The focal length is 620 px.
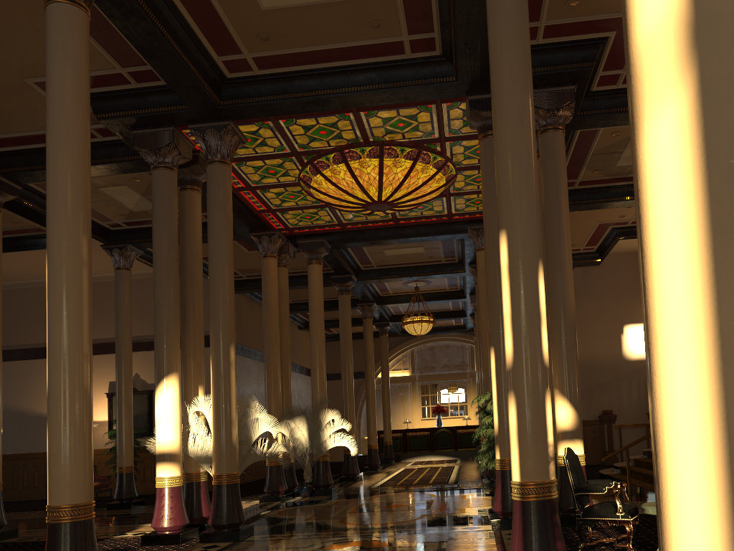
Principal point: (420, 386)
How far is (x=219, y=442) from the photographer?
28.4ft

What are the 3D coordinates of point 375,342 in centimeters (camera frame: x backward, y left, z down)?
(-3086, 202, -218)

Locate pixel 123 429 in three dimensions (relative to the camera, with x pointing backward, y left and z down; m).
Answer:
(-13.80, 6.46, 0.95)

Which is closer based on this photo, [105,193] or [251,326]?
[105,193]

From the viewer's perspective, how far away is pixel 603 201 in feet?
43.1

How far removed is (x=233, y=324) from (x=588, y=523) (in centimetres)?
553

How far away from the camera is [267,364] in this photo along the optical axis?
44.6 ft

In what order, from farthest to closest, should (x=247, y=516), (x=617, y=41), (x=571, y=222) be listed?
(x=571, y=222), (x=247, y=516), (x=617, y=41)

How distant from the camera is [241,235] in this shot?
13889mm

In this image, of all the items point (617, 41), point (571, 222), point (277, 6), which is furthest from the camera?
point (571, 222)

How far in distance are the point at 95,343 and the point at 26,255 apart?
2.99 meters

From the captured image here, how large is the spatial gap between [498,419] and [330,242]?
8272 millimetres

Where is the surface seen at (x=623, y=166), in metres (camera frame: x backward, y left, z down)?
(-12.02, -3.94, -4.24)

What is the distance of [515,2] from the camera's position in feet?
16.9

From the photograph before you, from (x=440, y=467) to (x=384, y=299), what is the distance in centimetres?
633

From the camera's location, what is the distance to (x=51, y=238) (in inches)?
212

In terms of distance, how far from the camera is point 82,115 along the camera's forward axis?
555 centimetres

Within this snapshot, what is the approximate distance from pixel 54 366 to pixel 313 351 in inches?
359

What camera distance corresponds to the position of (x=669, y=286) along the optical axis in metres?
0.99

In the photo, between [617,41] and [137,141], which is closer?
[617,41]

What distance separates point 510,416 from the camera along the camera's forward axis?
505cm

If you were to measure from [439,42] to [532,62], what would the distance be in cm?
126
